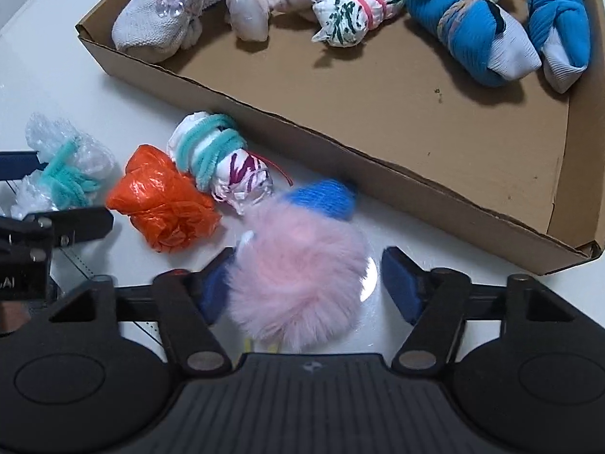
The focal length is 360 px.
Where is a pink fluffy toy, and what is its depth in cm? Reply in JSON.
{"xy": [300, 288], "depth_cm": 11.9}
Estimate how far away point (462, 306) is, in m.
0.077
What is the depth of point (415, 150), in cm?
18.3
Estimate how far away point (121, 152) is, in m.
0.204
